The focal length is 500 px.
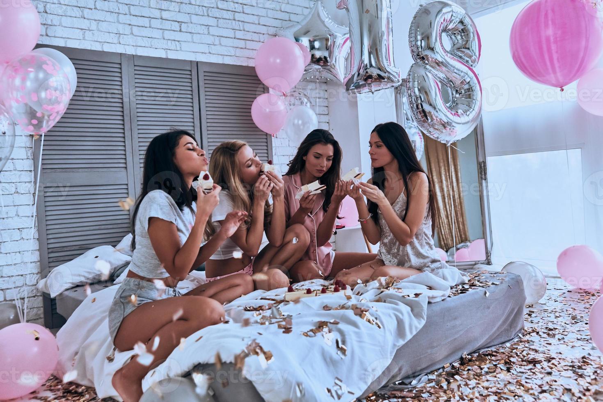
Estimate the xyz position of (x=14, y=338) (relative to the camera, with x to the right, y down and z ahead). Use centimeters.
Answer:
(-117, 56, 203)

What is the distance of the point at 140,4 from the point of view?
3.87 m

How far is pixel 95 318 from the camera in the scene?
2.40m

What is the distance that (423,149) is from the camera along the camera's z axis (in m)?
4.12

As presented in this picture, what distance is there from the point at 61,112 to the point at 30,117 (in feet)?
0.56

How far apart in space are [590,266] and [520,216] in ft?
3.87

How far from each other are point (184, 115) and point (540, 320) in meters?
2.97

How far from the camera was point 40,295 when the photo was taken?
343 cm

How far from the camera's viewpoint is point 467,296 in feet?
7.07

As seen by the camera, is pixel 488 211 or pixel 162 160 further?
pixel 488 211

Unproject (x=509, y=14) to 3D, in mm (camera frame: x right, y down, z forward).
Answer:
(1720, -1547, 4133)

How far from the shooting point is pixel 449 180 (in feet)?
14.6

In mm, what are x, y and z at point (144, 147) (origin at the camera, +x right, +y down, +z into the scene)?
(-1225, -414, 3887)

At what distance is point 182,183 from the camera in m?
1.96

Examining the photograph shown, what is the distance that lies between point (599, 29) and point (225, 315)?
264 centimetres

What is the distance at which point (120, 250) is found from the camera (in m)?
3.44

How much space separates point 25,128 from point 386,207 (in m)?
1.82

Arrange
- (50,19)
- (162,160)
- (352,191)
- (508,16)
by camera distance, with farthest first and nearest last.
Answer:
(508,16)
(50,19)
(352,191)
(162,160)

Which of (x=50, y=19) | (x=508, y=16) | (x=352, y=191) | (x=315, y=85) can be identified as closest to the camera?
(x=352, y=191)

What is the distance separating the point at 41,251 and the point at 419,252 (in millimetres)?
2547

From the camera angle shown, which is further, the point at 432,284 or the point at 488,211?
the point at 488,211

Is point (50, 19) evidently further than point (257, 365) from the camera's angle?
Yes

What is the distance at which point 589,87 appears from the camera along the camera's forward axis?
9.89 feet
